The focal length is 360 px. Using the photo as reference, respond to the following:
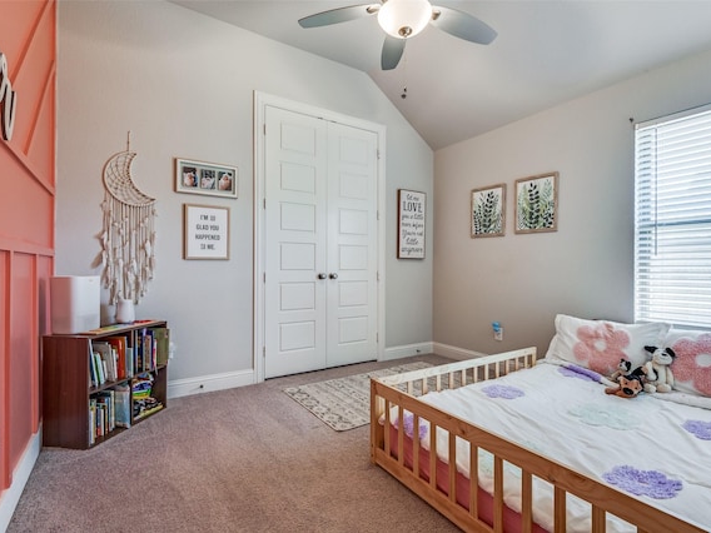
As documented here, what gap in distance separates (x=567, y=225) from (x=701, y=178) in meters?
0.88

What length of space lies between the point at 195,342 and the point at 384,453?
1.88 metres

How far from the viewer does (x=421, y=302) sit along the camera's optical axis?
429 cm

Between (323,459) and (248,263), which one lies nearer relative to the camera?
(323,459)

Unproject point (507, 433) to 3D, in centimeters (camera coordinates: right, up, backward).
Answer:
(67, -74, -157)

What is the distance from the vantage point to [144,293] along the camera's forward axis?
2.79 m

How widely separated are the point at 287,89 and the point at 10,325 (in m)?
2.76

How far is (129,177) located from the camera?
2751 mm

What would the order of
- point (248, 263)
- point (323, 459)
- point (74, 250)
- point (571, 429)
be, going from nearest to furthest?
1. point (571, 429)
2. point (323, 459)
3. point (74, 250)
4. point (248, 263)

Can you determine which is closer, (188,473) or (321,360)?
(188,473)

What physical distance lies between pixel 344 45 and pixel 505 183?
79.2 inches

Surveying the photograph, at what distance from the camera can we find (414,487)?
1627mm

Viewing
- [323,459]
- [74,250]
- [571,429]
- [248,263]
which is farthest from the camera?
[248,263]

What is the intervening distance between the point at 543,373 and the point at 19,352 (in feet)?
9.49

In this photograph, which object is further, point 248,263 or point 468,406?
point 248,263

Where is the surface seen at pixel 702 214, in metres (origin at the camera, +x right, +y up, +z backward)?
(2.27, 0.34, -2.28)

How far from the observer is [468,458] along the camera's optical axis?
57.7 inches

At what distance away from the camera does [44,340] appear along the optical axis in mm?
2109

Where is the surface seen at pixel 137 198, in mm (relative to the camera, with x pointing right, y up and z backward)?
(-1637, 513, -2775)

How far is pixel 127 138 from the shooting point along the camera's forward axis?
9.02 feet

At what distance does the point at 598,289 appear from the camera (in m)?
2.77

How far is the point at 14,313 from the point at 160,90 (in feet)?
6.47

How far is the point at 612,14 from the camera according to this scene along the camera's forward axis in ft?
7.50
